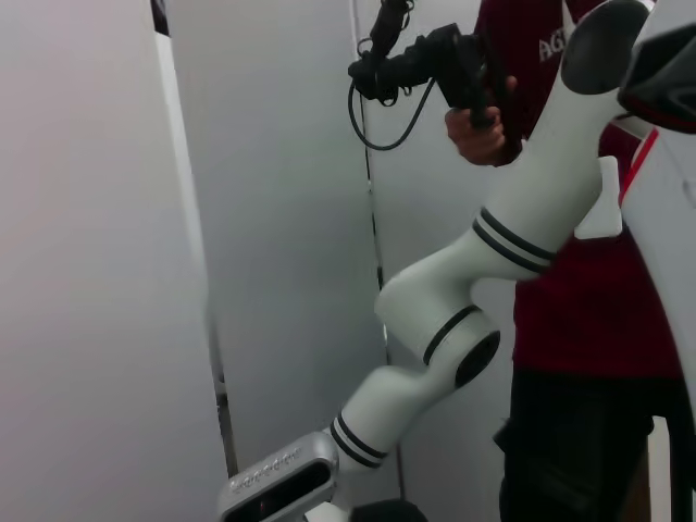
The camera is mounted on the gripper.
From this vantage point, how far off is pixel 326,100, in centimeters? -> It's roughly 146.1 cm from the lens.
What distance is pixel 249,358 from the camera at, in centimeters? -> Pixel 249,358 sits about 152.2 cm away.
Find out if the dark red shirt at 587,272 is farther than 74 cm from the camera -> yes
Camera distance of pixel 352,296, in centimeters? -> About 152.1 cm from the camera.
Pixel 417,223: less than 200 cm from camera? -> yes
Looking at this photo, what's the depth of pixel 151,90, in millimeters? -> About 823 mm.
